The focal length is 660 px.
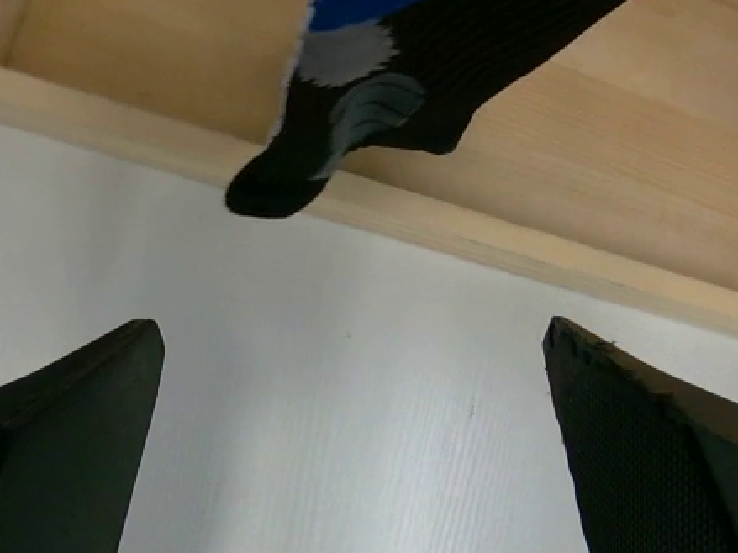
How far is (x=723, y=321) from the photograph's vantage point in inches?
15.56

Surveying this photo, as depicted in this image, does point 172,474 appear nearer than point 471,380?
Yes

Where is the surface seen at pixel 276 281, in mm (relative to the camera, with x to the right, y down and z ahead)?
(-51, 3, 362)

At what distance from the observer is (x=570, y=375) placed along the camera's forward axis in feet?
0.441

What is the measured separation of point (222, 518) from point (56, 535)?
26.4 cm

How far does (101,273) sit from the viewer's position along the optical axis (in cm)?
33.8

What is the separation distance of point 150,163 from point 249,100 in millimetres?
66

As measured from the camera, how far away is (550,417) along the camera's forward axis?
40.1 cm

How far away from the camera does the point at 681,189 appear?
1.416ft

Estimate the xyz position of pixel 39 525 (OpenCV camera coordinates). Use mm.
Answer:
(-48, 36, 94)

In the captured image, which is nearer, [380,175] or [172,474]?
[172,474]

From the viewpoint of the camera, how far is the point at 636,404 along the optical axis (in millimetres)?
103

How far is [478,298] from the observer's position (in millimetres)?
393

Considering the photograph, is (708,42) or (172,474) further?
(708,42)

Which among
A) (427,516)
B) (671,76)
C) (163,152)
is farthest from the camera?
(671,76)

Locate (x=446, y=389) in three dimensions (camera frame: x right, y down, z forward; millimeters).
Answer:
(44, 65, 384)

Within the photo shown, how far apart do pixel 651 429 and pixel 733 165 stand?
41.2 cm

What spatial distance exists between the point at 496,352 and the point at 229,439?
16.2cm

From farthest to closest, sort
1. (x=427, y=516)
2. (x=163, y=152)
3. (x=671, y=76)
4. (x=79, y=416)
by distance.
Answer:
(x=671, y=76)
(x=427, y=516)
(x=163, y=152)
(x=79, y=416)

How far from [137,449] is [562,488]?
0.324 metres

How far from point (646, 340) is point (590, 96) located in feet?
0.519

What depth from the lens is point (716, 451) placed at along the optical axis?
0.081 meters

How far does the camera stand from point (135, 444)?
13.5 cm
